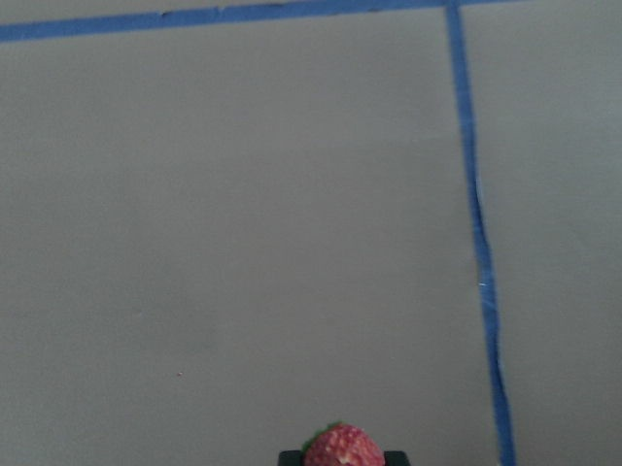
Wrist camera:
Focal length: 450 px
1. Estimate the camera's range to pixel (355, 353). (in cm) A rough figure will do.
~25cm
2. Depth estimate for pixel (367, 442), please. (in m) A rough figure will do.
~0.17m
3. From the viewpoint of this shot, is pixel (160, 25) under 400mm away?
yes
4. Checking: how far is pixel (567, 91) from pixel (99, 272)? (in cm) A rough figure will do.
~29cm
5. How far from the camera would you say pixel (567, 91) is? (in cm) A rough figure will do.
~27cm
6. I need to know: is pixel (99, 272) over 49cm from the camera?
no
